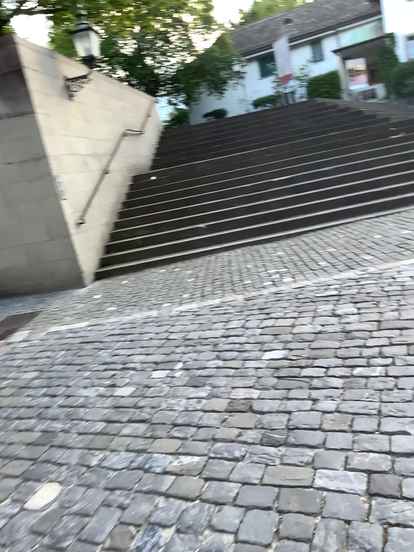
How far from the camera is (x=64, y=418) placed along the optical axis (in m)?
2.86

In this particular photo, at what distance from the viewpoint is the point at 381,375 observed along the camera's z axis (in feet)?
8.22

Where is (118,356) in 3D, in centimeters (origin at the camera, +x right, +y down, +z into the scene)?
(-71, 69, 372)

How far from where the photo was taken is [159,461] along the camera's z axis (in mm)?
2213

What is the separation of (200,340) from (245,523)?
78.8 inches

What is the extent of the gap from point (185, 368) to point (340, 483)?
1565 millimetres

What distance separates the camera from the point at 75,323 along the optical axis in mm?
4965

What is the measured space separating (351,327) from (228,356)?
0.88 metres

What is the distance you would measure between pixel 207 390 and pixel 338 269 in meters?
2.43

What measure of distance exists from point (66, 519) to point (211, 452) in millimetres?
686

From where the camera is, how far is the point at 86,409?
9.51ft

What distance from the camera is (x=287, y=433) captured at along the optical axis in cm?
219

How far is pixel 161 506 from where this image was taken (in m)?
1.91

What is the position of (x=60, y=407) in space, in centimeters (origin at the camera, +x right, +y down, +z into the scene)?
(-95, 90, 301)

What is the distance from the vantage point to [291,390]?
8.42 feet

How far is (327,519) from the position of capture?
5.42 feet

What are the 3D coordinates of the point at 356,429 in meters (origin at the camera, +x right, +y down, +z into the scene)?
(0.68, 0.73, 2.10)

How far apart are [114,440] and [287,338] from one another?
1.41 meters
